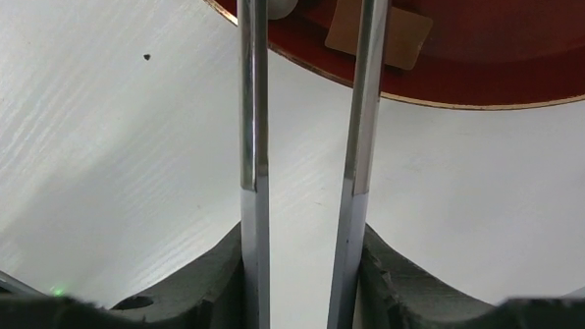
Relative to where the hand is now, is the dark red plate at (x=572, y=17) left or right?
Aligning the TCP with the dark red plate requires a shift to the right.
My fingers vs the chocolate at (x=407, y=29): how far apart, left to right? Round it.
For the fingers to line up with the chocolate at (x=407, y=29), the hand should shift 4cm to the right.
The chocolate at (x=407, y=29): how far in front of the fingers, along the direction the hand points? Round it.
The gripper's remaining advance to be level with the chocolate at (x=407, y=29) is 6cm.
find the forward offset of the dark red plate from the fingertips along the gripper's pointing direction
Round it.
Only counting the approach direction, the dark red plate is forward of the fingertip plane by 7cm.
